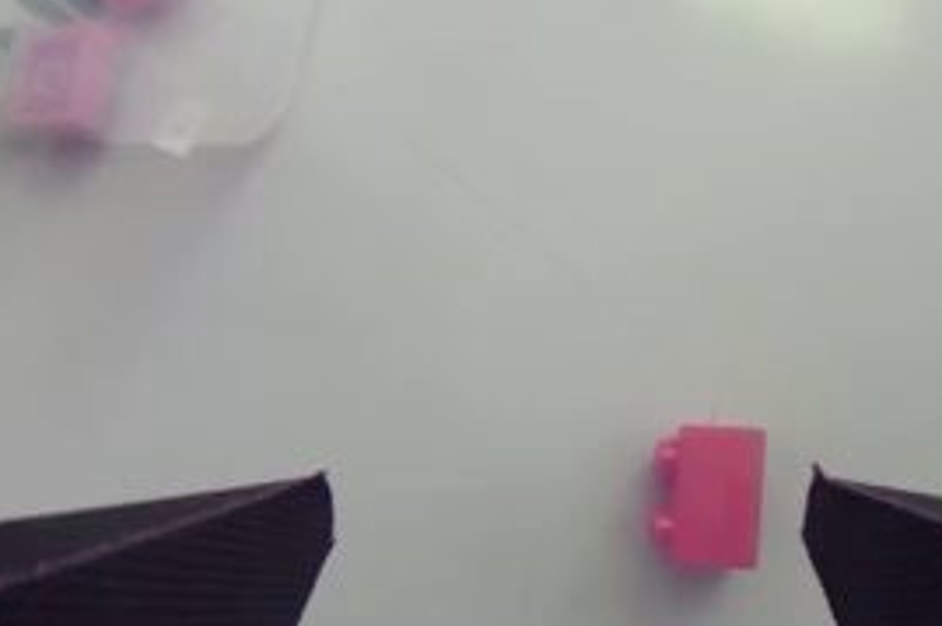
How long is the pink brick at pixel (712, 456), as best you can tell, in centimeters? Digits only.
3.1
